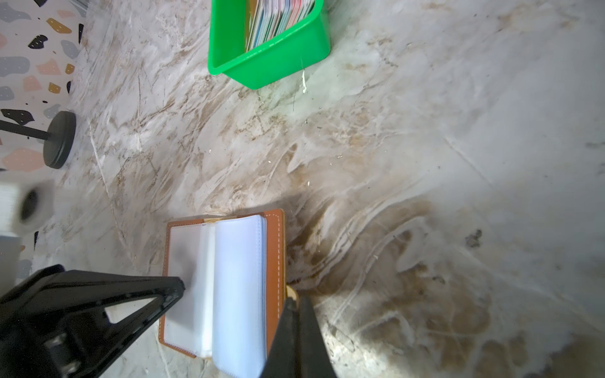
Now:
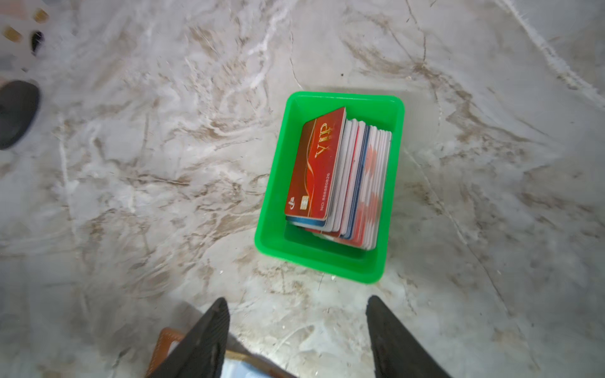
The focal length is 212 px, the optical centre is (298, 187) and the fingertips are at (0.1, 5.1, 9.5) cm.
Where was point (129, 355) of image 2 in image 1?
[156, 258]
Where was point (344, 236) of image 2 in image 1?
[285, 9]
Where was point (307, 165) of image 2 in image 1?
out of view
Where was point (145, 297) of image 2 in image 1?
[159, 207]
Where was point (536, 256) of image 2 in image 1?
out of view
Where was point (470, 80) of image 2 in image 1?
out of view
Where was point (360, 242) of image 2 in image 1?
[300, 3]
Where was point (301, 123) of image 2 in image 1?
out of view
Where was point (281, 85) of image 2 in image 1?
out of view
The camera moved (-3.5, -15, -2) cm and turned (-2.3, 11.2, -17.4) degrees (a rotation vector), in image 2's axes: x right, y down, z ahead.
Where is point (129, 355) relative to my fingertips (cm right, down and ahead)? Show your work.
Same point in image 1: (156, 258)
Lens distortion: small
With the camera's turn undone = (156, 258) rotated by (2.3, -11.2, 17.4) degrees = (71, 201)
Parallax in y = 201 - 355 = -154 px
Pixels from centre = 201 - 187 = 14 px
Depth = (focal length * move down - pixels from centre * move ahead) / parallax = (212 * (-15) - 14 * (-2)) / (-154) = (-3180 - (-28)) / (-154) = -3152 / (-154) = 20.5 cm
Right of the camera ~ -16.3 cm
Down from the camera ~ 15.2 cm
From the fingertips = (right, down, depth) - fingertips = (-16.3, 15.2, 20.5) - (0.1, 5.1, 9.5) = (-16.4, 10.1, 11.0) cm
Between the fingers? no
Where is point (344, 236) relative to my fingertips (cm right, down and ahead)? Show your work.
Same point in image 1: (285, 9)
Lens distortion: small
With the camera's turn undone = (285, 9) rotated by (2.3, -11.2, 17.4) degrees = (300, -9)
Parallax in y = -9 - 236 = -245 px
Pixels from centre = -9 - 187 = -196 px
Depth = (focal length * move down - pixels from centre * move ahead) / parallax = (212 * (-15) - (-196) * (-2)) / (-245) = (-3180 - 392) / (-245) = -3572 / (-245) = 14.6 cm
Right of the camera ~ 3.2 cm
Down from the camera ~ 3.1 cm
From the fingertips = (right, down, depth) - fingertips = (3.2, 3.1, 14.6) - (0.1, 5.1, 9.5) = (3.1, -2.0, 5.1) cm
Between the fingers? no
